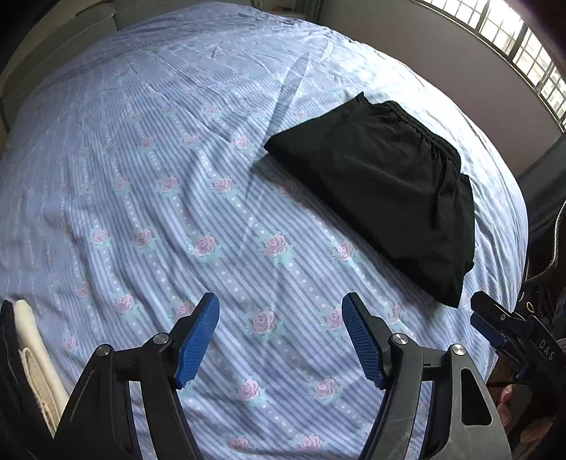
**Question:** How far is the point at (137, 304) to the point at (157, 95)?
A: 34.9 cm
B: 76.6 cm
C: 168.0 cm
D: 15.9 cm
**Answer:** A

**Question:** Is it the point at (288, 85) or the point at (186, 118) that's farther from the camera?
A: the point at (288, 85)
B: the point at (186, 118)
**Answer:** A

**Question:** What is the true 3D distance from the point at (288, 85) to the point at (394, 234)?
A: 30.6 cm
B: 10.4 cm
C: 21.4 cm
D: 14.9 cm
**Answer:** A

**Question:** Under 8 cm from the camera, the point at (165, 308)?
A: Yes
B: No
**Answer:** B

